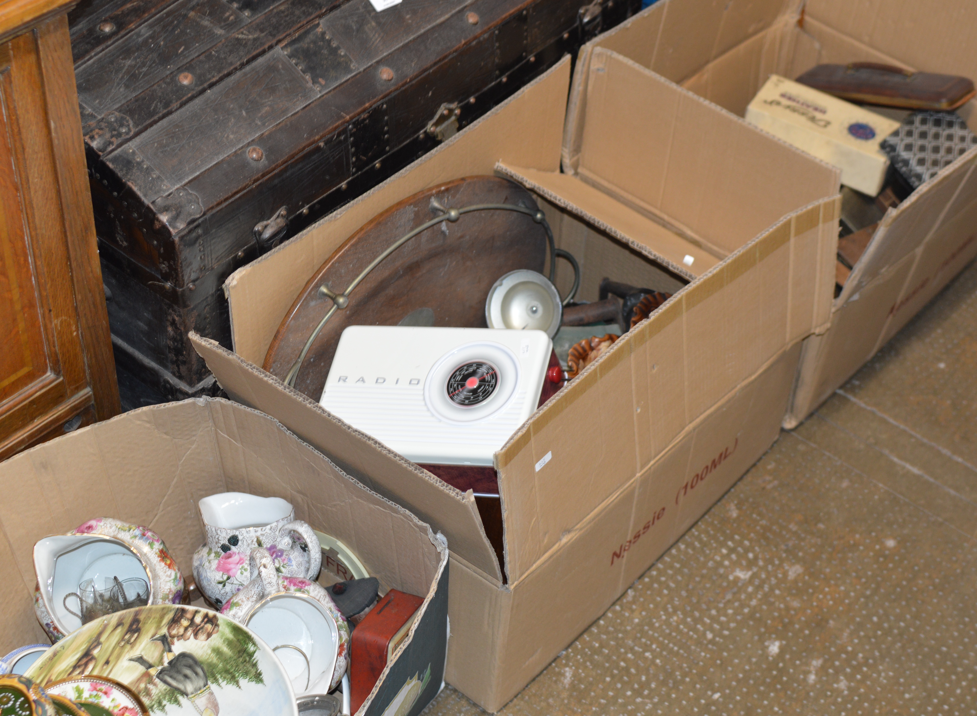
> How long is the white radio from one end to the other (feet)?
0.8 ft
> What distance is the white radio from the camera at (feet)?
6.0 ft
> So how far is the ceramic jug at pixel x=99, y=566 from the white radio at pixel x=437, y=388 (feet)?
1.4 ft
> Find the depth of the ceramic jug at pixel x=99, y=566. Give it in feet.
5.9 ft
